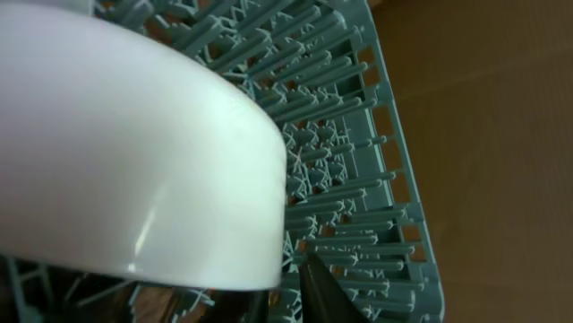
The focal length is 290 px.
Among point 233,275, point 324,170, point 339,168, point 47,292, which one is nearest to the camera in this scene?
point 233,275

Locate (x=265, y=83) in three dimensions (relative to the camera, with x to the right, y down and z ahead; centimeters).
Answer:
(-2.2, -9.1, 34.7)

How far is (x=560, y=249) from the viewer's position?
18.31 inches

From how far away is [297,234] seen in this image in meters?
0.332

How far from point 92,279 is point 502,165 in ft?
1.968

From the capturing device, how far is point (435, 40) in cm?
53.8

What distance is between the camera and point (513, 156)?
0.491 metres

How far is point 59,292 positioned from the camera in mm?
165

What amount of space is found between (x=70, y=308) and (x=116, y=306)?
26 mm

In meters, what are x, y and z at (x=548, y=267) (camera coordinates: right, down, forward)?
(0.439, 0.178, 0.478)

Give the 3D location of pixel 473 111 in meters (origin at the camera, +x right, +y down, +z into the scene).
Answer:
(0.342, -0.088, 0.520)

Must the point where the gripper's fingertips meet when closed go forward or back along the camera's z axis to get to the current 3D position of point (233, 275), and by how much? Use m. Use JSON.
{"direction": "back", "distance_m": 0.025}

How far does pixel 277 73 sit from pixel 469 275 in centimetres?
52.9

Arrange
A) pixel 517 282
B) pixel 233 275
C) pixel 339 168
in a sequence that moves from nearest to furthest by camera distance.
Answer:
pixel 233 275 < pixel 339 168 < pixel 517 282

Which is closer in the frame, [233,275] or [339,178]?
[233,275]

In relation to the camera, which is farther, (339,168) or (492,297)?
(492,297)

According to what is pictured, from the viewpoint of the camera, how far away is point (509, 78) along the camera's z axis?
482mm

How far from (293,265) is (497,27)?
51.1cm

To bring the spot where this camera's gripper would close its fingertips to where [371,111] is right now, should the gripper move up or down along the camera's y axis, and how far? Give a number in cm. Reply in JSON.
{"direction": "up", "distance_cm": 11.0}

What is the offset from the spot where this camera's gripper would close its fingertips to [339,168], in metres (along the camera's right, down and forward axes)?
(0.079, -0.024, 0.314)

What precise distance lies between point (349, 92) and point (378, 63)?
0.198 ft

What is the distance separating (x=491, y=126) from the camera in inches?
19.90

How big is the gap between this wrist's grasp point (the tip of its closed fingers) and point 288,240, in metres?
0.234

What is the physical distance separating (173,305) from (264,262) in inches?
7.13

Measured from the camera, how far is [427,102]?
22.25 inches

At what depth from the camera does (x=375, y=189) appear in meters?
0.450

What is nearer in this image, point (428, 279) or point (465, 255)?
point (428, 279)
